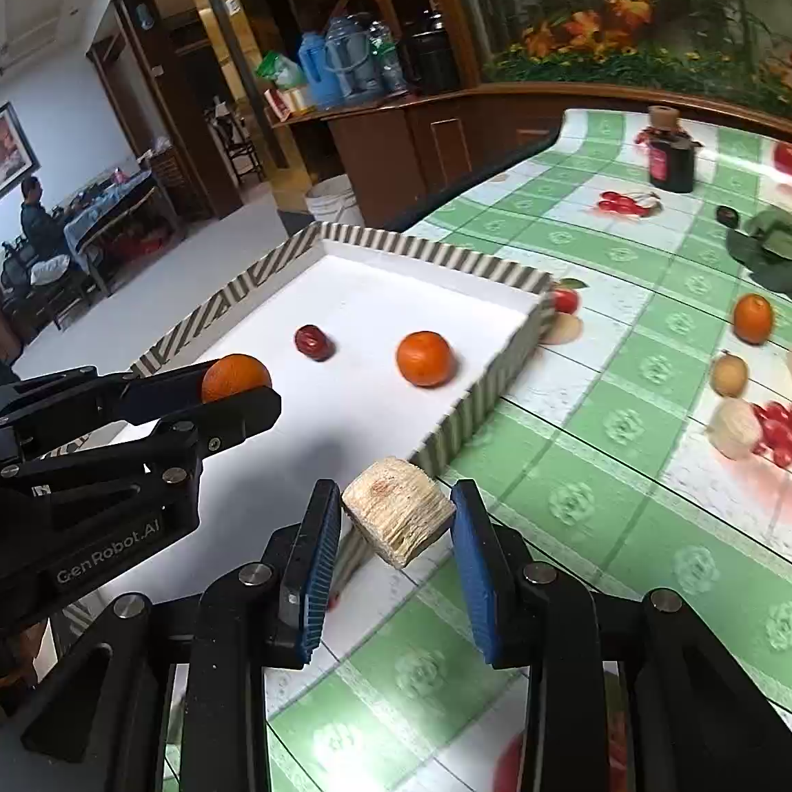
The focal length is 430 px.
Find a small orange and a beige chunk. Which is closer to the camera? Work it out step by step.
Small orange: at (749, 320), depth ≈ 18.9 cm
Beige chunk: at (393, 500), depth ≈ 11.1 cm
Compare the depths: 11.1 < 18.9
Closer: beige chunk
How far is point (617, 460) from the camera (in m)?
0.186
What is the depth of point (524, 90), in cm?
102.6
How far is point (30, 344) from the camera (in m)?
3.134
